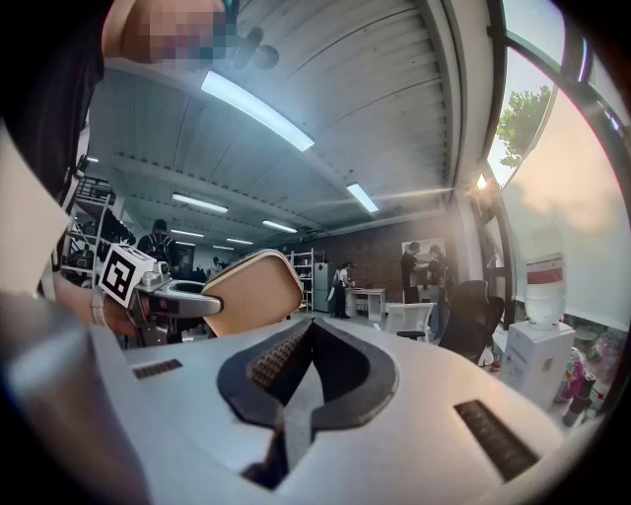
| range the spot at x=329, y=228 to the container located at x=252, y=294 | 4.68 m |
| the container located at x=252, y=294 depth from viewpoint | 0.21 m |
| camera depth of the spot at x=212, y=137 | 1.54 m |
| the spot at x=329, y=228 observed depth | 4.80 m |
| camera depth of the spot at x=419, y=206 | 3.34 m |
